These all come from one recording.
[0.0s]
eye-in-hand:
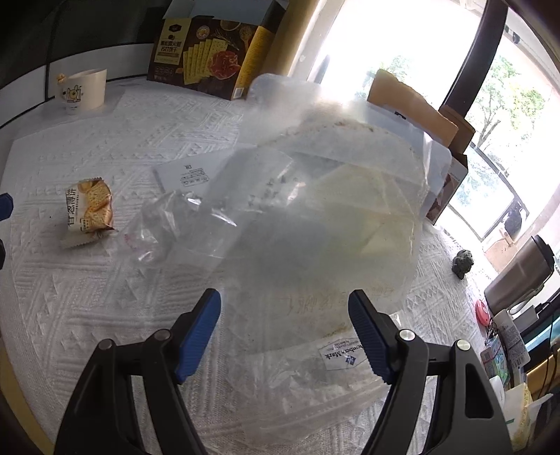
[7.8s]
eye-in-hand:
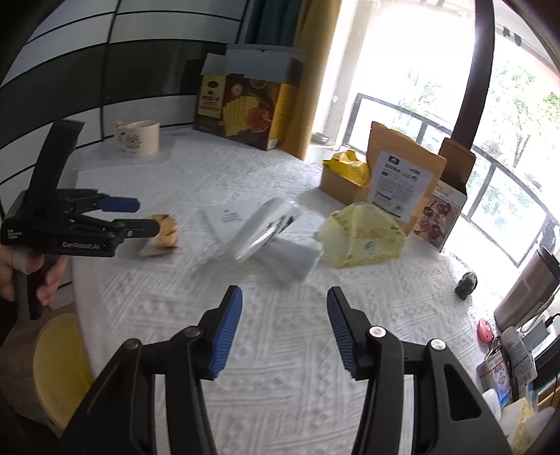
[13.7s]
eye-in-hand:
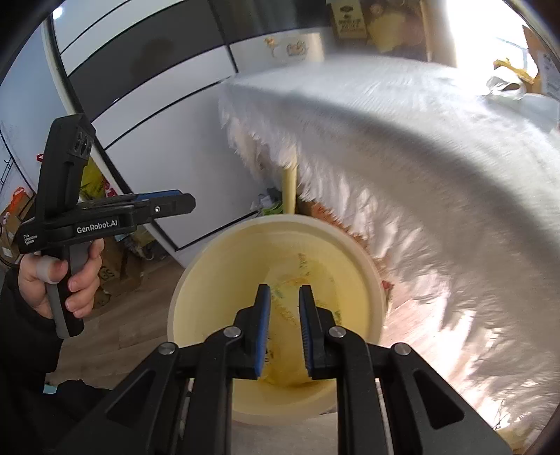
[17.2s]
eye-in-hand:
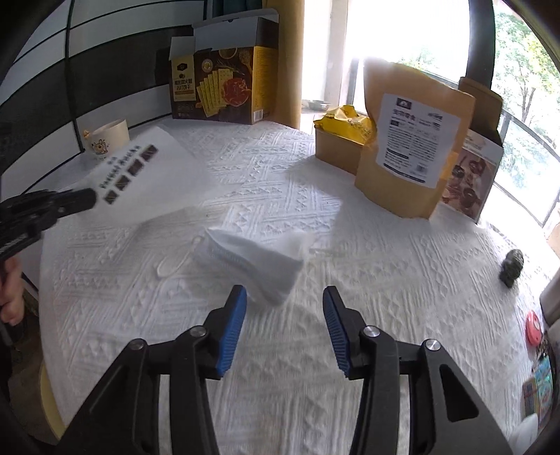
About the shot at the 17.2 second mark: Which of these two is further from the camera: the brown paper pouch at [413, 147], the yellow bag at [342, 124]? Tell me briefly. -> I'd go with the yellow bag.
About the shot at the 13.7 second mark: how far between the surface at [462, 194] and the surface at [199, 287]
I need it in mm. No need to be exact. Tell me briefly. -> 270 millimetres or so.
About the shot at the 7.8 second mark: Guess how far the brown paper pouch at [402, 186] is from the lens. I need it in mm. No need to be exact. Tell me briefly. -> Somewhere near 306 millimetres.
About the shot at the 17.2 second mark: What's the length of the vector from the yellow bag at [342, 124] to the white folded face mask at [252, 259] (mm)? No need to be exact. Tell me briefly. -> My estimate is 276 millimetres.
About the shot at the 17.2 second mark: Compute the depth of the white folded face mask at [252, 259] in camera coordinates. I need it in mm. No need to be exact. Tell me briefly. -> Somewhere near 152 millimetres.
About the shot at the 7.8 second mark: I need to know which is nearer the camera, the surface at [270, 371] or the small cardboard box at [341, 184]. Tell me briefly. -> The surface at [270, 371] is in front.
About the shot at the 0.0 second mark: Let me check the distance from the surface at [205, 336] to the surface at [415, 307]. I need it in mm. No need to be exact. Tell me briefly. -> Looks like 203 millimetres.
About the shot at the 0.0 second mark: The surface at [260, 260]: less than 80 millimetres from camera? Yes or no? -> no
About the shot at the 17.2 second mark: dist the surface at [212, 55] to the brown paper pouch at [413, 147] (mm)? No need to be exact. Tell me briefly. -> My estimate is 527 millimetres.
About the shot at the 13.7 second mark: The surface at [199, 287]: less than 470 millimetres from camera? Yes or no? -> yes
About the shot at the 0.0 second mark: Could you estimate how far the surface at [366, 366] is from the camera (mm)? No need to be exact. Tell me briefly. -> Around 128 millimetres.
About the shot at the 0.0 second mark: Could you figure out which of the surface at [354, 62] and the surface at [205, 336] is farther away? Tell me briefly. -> The surface at [354, 62] lies farther out.
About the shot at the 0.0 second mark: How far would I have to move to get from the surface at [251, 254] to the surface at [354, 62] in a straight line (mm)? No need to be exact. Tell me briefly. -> About 2300 millimetres apart.
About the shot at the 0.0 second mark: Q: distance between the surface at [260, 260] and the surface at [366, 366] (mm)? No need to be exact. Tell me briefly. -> Straight line: 118 millimetres.
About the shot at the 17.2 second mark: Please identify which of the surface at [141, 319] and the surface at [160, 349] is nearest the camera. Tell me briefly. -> The surface at [160, 349], by the look of it.
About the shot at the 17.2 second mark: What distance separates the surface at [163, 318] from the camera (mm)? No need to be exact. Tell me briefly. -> It's 140 millimetres away.
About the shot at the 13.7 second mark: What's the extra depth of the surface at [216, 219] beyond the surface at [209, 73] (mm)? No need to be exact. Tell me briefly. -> Something like 416 millimetres.
